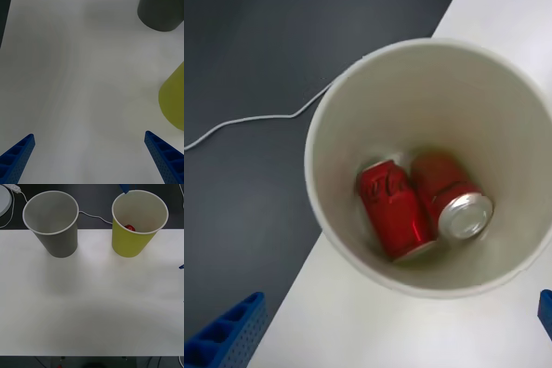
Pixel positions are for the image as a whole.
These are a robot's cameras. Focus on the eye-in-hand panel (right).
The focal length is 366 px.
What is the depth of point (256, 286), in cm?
123.4
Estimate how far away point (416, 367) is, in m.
0.474
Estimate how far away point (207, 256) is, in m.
1.239
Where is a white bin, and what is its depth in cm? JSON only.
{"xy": [443, 104], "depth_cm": 36.7}
